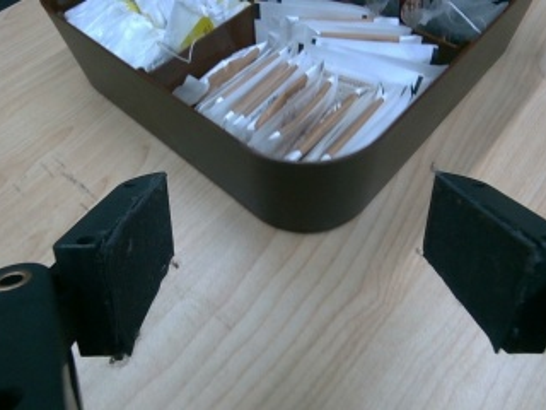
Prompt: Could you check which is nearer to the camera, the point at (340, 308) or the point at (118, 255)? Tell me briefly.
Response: The point at (118, 255), I think.

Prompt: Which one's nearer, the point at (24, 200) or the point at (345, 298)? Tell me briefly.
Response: The point at (345, 298) is closer to the camera.

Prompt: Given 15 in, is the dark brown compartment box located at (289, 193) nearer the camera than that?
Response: yes

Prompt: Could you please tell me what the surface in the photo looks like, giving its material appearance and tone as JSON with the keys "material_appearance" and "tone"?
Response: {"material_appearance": "wood grain", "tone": "light"}

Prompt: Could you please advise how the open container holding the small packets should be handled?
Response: Keep it level to avoid spills.

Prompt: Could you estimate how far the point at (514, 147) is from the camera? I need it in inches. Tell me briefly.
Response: The depth is 8.8 in.

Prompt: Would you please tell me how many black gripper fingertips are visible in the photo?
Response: There are two black gripper fingertips visible, one on the left and one on the right.

